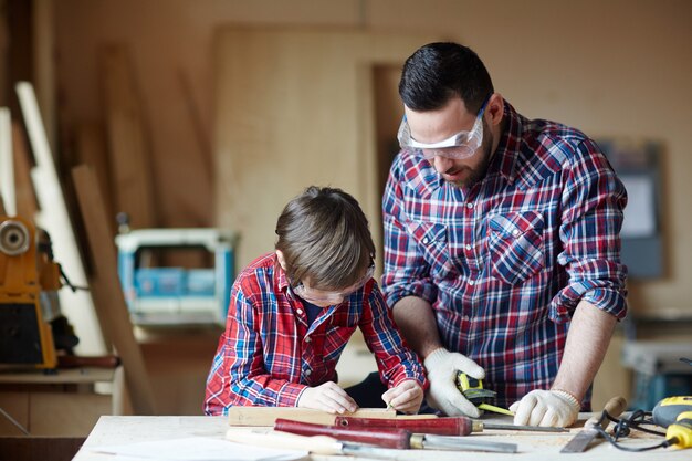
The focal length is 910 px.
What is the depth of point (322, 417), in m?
1.96
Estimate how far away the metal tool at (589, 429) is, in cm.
189.8
